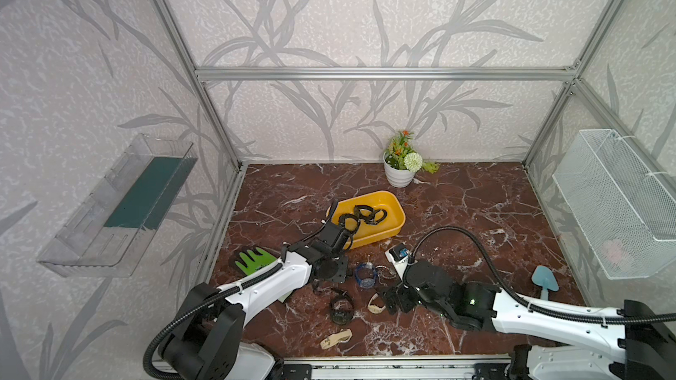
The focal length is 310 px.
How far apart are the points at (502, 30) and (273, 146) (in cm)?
88.0
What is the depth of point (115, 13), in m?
0.691
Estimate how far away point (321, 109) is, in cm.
108.7
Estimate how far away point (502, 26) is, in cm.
87.5
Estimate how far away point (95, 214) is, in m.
0.636
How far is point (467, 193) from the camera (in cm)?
113.8
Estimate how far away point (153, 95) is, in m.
0.811
